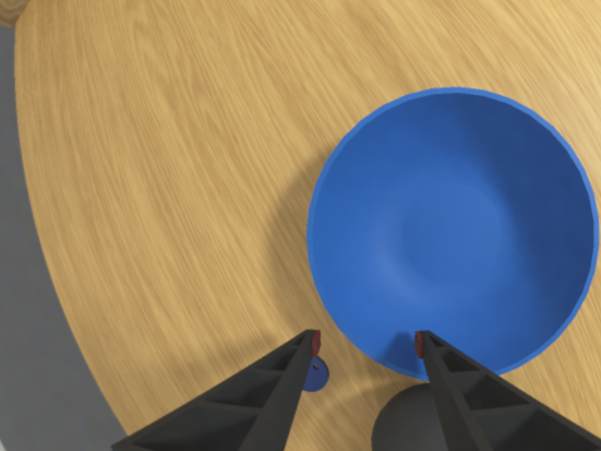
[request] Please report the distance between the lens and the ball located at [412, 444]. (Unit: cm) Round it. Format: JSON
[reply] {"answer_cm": 13}
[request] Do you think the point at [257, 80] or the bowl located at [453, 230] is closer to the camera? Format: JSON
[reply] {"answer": "bowl located at [453, 230]"}
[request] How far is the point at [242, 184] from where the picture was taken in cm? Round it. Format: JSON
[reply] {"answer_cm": 23}
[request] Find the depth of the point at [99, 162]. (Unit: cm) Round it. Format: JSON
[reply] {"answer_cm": 28}
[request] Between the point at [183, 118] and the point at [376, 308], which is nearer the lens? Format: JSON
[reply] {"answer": "point at [376, 308]"}
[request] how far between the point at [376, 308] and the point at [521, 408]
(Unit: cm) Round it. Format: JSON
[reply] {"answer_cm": 11}
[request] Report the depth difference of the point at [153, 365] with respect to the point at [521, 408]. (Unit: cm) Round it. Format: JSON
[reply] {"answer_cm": 20}
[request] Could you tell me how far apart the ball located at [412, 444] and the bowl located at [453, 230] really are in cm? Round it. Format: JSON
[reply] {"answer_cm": 11}
